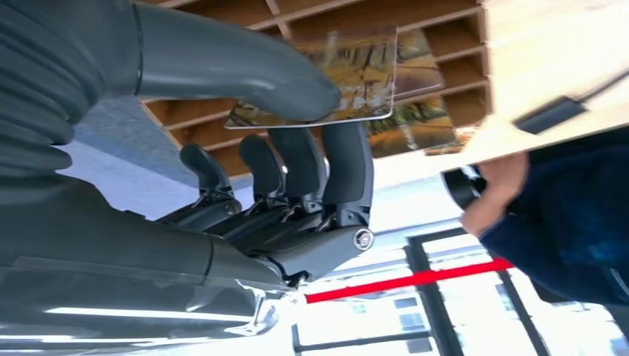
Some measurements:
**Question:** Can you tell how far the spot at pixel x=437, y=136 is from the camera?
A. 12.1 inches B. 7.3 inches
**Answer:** A.

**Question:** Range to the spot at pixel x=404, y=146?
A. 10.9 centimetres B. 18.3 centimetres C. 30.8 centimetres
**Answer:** C.

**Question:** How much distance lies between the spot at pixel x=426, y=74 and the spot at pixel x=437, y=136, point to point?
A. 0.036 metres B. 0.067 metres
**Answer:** B.

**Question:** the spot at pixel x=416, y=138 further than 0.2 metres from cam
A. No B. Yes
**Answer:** B.

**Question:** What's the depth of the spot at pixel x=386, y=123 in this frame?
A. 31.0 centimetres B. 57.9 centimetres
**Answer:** A.

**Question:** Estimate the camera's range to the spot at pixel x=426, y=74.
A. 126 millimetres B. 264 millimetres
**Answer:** B.

